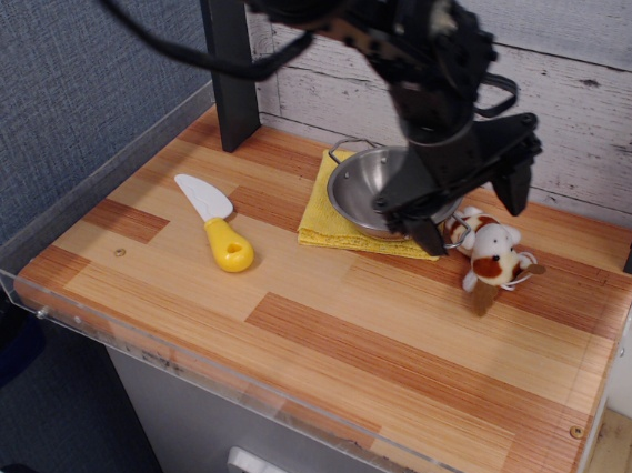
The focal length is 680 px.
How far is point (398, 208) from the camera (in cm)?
39.1
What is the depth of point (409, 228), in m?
0.39
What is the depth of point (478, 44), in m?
0.31
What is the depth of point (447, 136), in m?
0.33
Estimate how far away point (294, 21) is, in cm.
22.5
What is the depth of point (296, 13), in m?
0.22
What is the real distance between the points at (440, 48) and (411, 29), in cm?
2.8
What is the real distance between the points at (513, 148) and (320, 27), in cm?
19.4
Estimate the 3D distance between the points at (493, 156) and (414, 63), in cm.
11.1
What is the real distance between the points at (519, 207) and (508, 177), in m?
0.04
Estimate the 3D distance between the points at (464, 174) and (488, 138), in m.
0.03
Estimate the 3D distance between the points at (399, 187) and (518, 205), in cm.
8.3
